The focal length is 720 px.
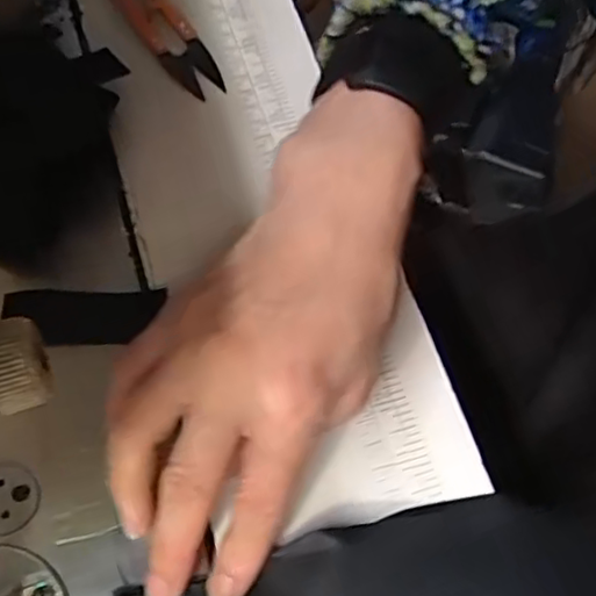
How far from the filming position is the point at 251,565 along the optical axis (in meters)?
0.248

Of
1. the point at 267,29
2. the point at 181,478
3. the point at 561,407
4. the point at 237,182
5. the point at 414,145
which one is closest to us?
the point at 181,478

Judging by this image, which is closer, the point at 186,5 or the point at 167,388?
the point at 167,388

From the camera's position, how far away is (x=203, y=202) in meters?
0.328

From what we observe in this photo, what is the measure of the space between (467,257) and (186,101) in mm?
242

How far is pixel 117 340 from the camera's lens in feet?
1.008

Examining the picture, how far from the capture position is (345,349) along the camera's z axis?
0.241 metres

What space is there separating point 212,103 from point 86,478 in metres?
0.192

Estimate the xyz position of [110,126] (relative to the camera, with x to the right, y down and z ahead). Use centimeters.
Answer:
(-8.8, -8.0, 34.8)

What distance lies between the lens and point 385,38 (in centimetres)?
28.0

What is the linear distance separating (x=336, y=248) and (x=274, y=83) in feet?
0.501

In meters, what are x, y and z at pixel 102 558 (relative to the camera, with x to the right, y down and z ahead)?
(-0.073, 0.098, 0.263)

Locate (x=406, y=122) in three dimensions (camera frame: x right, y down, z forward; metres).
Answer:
(0.039, -0.063, 0.268)

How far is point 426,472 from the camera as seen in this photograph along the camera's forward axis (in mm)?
278

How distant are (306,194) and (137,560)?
14.9cm

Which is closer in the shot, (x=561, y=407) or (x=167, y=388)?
(x=167, y=388)

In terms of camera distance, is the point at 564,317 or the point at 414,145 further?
the point at 564,317

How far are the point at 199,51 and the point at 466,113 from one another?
0.155 metres

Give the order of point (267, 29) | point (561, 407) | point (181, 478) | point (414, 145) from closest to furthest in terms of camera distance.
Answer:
point (181, 478), point (414, 145), point (267, 29), point (561, 407)

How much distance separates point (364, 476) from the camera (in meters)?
0.277

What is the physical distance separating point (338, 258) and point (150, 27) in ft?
0.665

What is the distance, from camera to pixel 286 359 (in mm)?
231

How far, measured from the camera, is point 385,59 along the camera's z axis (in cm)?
27.7
